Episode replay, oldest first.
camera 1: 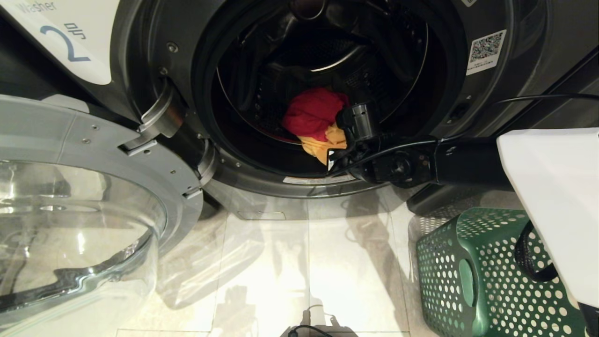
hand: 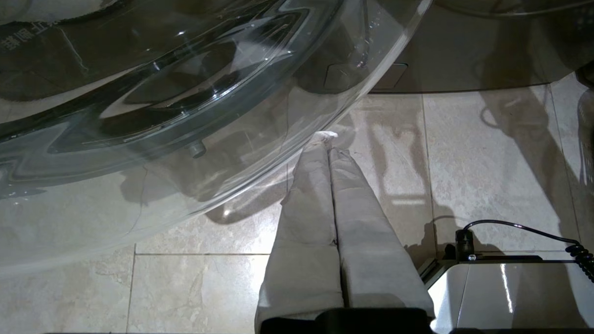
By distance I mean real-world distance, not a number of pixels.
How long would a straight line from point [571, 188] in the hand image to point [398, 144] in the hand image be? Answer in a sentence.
The distance separating point [571, 188] in the hand image and point [398, 144] in the hand image is roughly 0.425 meters.
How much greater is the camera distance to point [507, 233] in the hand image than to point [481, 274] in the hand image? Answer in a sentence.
The depth of point [507, 233] in the hand image exceeds that of point [481, 274] in the hand image by 0.265 meters.
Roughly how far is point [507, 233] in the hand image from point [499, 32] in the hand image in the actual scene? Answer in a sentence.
Taking depth into account, point [507, 233] in the hand image and point [499, 32] in the hand image are 0.443 meters apart.
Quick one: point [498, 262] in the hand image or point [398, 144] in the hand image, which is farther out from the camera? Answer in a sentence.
Of the two, point [398, 144] in the hand image and point [498, 262] in the hand image, the farther is point [398, 144] in the hand image.
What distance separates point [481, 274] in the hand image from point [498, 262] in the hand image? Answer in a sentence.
The distance separating point [481, 274] in the hand image and point [498, 262] in the hand image is roughly 0.033 meters.
